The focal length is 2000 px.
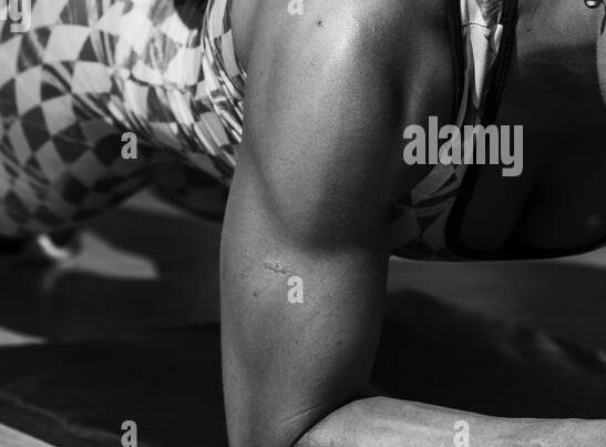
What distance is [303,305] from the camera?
129cm

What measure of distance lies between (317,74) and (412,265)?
117cm

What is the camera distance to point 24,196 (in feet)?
6.41

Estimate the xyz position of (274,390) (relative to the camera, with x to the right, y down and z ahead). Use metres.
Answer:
(-0.02, 0.11, 1.32)

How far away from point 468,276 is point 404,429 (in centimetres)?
103

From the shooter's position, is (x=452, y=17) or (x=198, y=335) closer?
(x=452, y=17)

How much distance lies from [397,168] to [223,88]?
0.27m

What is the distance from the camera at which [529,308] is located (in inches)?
85.8

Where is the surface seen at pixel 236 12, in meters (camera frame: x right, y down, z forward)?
(-0.05, -0.15, 1.47)

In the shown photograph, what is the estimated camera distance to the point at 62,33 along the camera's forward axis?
181 centimetres

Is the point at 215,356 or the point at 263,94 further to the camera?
the point at 215,356

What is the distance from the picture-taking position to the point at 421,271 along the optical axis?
7.84ft

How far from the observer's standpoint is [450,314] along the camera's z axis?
2062mm

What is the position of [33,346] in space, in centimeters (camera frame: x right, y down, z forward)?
(-25, 12, 192)

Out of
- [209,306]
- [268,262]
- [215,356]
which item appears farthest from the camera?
[209,306]

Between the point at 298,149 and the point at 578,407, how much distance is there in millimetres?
494

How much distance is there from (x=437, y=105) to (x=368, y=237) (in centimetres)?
10

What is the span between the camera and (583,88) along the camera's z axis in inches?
54.4

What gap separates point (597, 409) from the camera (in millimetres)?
1650

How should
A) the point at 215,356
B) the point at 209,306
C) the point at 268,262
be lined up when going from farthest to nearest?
the point at 209,306, the point at 215,356, the point at 268,262

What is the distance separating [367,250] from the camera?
130 cm

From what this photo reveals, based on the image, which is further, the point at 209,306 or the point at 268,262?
the point at 209,306

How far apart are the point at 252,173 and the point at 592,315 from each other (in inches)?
35.0
